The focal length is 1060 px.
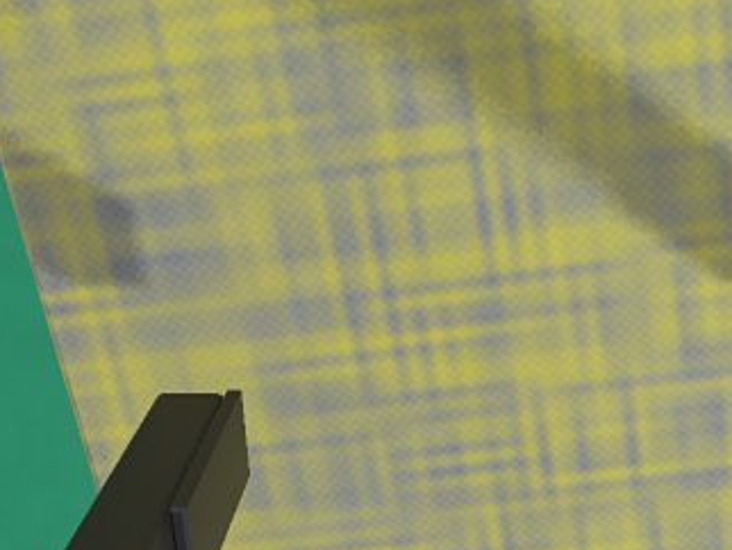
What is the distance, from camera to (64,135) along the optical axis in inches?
7.34

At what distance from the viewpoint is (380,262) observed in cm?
18.8

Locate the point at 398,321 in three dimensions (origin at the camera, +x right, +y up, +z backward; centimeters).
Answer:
(0.6, -0.8, -19.2)

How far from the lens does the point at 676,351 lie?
0.616 ft

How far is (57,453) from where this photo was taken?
1.27 m

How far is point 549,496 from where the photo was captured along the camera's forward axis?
203mm

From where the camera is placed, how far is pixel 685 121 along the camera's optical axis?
17.2cm

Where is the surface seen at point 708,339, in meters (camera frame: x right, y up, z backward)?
(0.061, -0.012, -0.186)

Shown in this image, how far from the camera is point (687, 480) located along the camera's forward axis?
0.649 feet

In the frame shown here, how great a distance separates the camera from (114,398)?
20.5cm

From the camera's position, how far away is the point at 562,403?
195 millimetres
